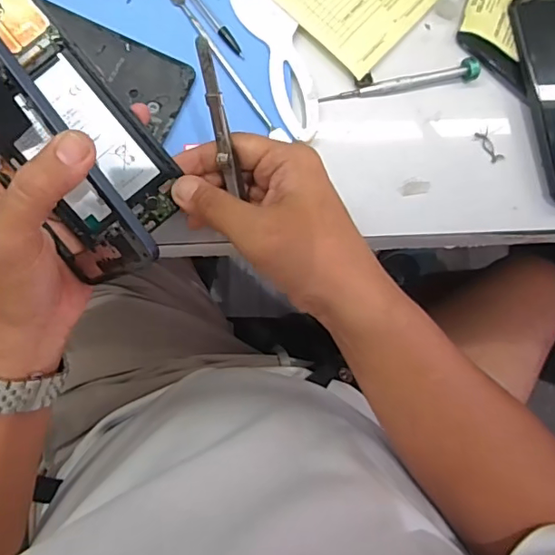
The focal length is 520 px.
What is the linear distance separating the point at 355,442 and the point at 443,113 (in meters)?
0.26

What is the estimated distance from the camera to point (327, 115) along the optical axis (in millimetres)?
390

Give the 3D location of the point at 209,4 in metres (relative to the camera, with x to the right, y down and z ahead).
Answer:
(-0.052, -0.209, 0.370)

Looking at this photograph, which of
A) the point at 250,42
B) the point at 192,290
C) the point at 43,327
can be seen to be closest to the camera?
the point at 43,327

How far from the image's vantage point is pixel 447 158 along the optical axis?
40.8 centimetres

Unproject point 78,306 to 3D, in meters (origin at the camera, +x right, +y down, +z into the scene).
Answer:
(-0.118, 0.015, 0.302)

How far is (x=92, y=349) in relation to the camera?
0.52m

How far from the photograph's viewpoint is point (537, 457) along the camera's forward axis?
0.36 meters

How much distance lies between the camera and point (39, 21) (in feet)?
0.87

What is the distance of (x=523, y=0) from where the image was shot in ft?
1.31

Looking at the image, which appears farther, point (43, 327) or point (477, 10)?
point (477, 10)

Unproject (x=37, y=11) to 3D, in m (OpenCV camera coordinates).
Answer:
(-0.134, -0.149, 0.264)

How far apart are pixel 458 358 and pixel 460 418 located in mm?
36

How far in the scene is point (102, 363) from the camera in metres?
0.51

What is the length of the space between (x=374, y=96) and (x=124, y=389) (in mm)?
348

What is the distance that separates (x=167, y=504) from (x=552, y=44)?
16.49 inches

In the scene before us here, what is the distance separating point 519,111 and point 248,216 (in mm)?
262

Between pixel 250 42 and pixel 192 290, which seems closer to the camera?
pixel 250 42

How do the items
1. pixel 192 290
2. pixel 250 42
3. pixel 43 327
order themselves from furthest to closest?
pixel 192 290 → pixel 250 42 → pixel 43 327

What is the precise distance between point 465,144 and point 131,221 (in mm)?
278

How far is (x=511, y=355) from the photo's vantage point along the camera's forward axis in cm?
62.8

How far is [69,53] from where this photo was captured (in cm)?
27.5
